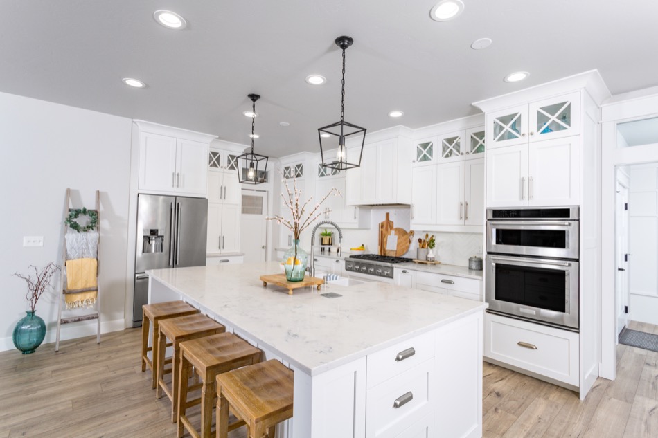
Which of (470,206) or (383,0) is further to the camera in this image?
(470,206)

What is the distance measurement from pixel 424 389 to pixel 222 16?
94.0 inches

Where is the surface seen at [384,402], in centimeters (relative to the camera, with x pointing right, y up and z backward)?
(23, -78, -136)

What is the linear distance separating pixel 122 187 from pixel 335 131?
111 inches

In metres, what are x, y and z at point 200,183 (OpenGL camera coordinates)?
(-1.86, 0.52, -4.67)

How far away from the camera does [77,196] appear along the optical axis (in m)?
3.76

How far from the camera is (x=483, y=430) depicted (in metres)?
2.18

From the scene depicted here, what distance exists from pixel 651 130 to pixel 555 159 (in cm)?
92

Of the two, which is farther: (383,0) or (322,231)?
(322,231)

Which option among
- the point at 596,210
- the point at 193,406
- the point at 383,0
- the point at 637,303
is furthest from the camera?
the point at 637,303

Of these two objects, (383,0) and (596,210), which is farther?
(596,210)

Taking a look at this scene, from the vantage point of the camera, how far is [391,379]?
54.9 inches

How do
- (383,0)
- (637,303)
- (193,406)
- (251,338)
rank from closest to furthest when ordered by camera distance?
(251,338), (383,0), (193,406), (637,303)

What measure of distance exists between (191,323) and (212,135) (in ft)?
10.5

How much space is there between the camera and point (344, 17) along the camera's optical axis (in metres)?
1.94

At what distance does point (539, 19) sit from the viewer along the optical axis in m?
1.90

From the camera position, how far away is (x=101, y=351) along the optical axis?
3395 millimetres

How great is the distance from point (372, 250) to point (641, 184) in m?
3.84

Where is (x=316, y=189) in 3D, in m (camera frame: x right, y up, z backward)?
(-0.23, 0.51, -5.68)

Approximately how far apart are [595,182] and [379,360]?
287cm

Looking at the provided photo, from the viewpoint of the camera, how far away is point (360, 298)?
81.4 inches

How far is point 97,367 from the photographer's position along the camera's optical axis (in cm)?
302

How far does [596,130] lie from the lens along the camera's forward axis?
2980 mm
